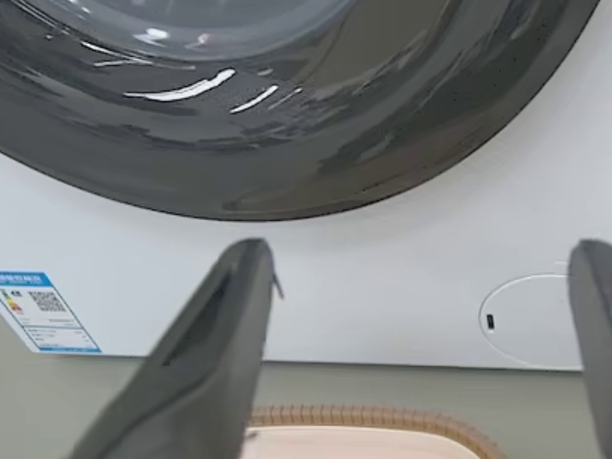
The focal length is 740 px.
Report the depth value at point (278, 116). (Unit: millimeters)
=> 439
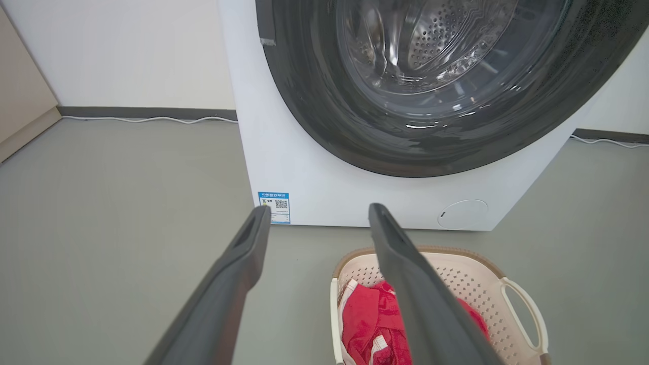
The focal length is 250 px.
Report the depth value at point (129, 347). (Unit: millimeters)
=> 387
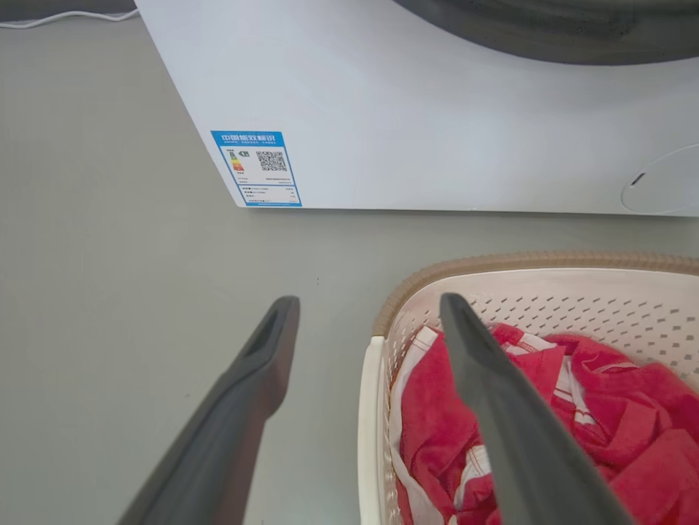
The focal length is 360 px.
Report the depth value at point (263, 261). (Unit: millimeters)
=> 375
